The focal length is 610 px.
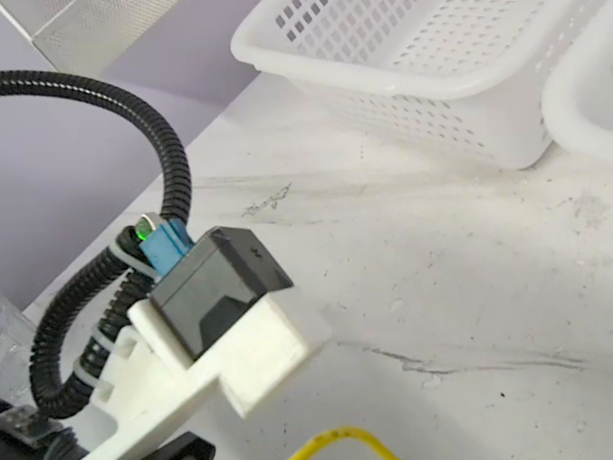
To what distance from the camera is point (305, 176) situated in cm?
49.3

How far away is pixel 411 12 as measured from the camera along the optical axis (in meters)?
0.53

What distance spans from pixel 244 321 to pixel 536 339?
0.20 m

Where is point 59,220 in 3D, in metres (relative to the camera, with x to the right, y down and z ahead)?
(-0.252, -0.011, 0.636)

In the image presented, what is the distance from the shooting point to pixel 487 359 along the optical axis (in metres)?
0.32

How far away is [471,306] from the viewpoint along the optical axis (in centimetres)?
33.8

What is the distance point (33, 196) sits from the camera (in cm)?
61.5

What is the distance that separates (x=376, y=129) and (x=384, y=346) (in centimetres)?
16.5

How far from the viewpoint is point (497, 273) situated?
13.47 inches

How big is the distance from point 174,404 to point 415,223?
0.838 feet

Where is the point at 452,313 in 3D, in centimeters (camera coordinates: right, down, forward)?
(8.2, 4.3, 34.3)

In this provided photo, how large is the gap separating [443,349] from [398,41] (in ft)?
0.94

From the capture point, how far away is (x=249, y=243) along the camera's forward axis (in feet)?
0.59

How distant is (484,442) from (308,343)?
16.8 centimetres

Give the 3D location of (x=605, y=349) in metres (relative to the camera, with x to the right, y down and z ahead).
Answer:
(0.142, 0.052, 0.286)

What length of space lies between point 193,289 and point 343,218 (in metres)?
0.27

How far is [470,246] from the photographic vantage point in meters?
0.36

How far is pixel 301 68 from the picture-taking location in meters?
0.38
